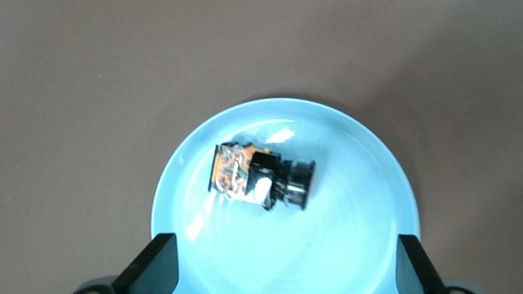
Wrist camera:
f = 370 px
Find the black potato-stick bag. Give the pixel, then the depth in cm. I can't see the black potato-stick bag here.
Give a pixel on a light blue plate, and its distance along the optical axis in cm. column 355, row 282, 26.3 centimeters
